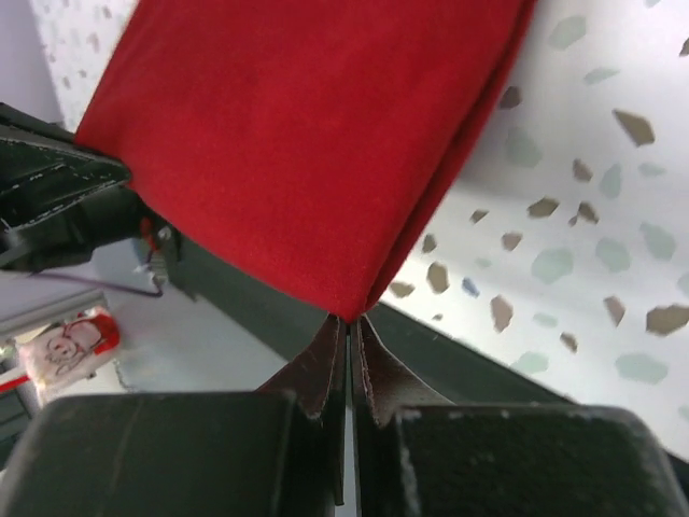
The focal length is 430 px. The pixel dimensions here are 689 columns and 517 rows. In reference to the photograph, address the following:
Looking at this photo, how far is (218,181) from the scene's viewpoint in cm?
21.3

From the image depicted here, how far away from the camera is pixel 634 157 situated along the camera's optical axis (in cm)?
16.0

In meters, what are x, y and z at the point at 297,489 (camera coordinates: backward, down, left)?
(-0.044, 0.023, 0.006)

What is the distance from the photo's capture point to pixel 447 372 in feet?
0.869

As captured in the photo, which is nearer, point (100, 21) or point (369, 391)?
point (369, 391)

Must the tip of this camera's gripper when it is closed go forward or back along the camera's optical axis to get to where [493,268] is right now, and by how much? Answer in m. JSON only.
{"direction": "forward", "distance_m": 0.070}

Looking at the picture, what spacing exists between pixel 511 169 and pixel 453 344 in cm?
11.0

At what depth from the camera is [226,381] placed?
0.508 metres

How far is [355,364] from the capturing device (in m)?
0.094

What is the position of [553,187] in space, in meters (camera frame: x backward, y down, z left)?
(-0.185, -0.034, -0.088)

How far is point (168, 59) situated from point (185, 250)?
252mm

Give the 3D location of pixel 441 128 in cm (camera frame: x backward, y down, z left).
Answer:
(-16.8, -5.4, -3.5)

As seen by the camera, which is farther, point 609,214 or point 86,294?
point 86,294

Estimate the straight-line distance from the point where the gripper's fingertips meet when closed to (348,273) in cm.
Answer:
1.7

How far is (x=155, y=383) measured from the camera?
2.435ft

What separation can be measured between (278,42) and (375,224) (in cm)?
12.1

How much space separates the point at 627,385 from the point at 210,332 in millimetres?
418

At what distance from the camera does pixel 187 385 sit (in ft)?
2.023

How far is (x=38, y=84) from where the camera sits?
2.027 ft

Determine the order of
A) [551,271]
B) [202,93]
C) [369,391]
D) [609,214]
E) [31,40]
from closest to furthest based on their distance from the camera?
[369,391]
[609,214]
[551,271]
[202,93]
[31,40]

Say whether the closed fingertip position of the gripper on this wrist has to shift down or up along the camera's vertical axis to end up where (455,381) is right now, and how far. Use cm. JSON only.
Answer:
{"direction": "down", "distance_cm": 5.5}

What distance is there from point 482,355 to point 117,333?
29.56 inches

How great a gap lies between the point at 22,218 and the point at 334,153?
0.706 feet

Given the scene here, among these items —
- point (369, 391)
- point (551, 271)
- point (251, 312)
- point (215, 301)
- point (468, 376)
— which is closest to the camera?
point (369, 391)

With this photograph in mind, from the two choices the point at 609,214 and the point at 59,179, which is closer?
the point at 609,214

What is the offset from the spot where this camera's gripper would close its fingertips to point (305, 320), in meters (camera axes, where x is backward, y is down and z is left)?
(-0.201, 0.028, 0.038)

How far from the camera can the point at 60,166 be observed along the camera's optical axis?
254 mm
